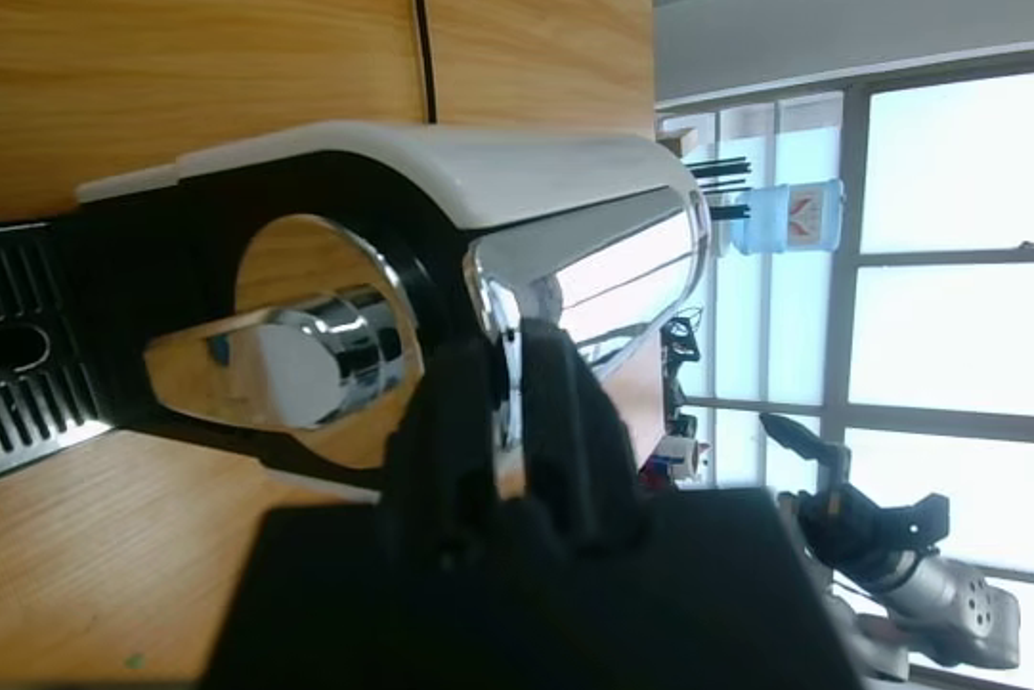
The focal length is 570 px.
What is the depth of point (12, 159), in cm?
21.5
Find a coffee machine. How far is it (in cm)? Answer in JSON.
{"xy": [228, 333], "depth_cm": 12.4}
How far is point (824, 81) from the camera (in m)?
2.006
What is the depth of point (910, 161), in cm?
210.0
